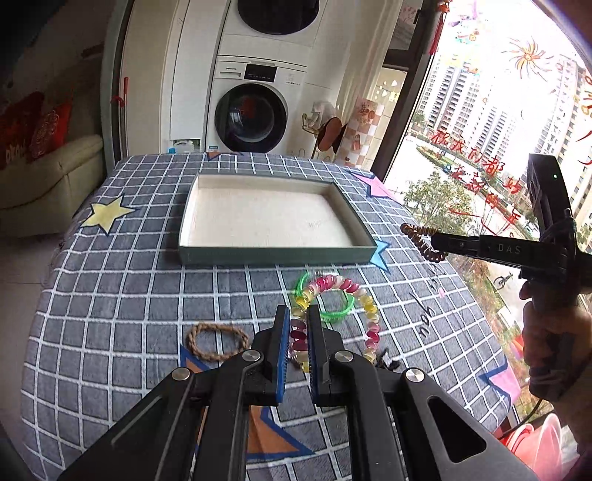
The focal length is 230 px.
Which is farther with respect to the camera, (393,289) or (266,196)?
(266,196)

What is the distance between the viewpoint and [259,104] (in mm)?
1154

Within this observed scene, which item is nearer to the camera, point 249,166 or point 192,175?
point 192,175

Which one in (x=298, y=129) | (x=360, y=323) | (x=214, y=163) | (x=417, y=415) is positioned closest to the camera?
(x=417, y=415)

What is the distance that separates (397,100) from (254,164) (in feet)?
3.665

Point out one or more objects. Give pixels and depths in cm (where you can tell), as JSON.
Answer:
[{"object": "multicoloured bead bracelet", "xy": [355, 292]}, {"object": "bench", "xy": [111, 296], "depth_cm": 21.0}, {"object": "washing machine", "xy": [252, 118], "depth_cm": 122.6}, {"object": "green bangle", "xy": [335, 315]}]

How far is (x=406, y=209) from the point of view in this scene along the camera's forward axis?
574mm

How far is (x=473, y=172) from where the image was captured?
777mm

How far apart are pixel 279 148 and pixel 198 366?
5.235ft

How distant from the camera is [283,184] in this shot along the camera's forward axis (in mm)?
455

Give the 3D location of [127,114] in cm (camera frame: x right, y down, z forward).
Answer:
(-86.8, -70.4, 75.0)

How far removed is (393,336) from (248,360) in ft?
0.836

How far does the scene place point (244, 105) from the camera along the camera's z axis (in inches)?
46.11

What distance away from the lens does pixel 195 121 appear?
1.226 meters

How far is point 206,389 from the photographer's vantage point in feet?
0.200

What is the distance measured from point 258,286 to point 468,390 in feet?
1.135

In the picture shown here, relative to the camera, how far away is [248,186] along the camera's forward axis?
0.437m

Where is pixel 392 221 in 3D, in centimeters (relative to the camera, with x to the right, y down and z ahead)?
(21.7, -7.4, 49.1)
